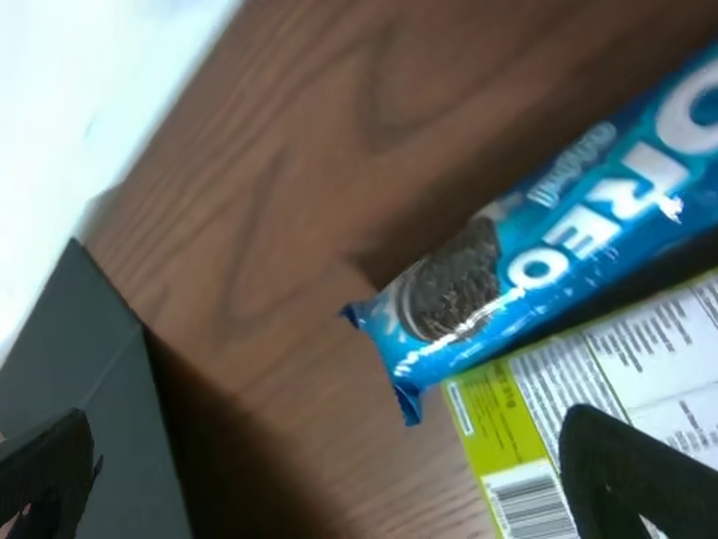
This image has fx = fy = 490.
Compared with the jaws, is the Oreo pack at pixel [563, 285] on the left or the right?
Answer: right
